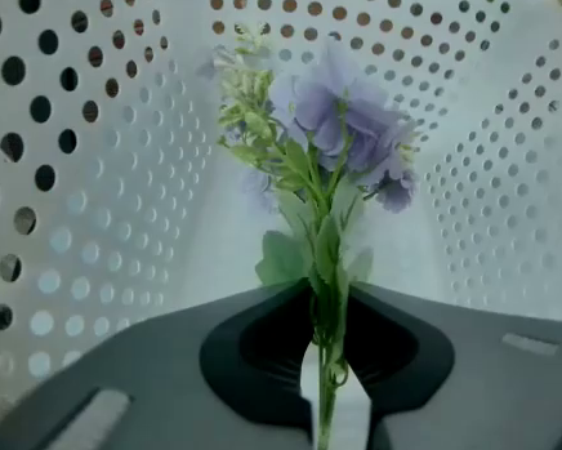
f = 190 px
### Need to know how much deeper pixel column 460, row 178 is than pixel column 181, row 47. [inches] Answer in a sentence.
The additional distance from the camera to pixel column 460, row 178, beyond pixel column 181, row 47, is 1.5 inches.

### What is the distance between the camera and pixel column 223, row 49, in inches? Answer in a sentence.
Along the camera's viewing axis, pixel column 223, row 49 is 4.2 inches out.

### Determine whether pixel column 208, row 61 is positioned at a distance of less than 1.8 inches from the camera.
No

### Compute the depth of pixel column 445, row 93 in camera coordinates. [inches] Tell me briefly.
The depth of pixel column 445, row 93 is 3.5 inches.

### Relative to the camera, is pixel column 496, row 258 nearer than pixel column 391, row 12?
No

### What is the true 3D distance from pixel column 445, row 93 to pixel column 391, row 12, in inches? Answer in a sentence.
The direct distance between pixel column 445, row 93 and pixel column 391, row 12 works out to 2.9 inches.

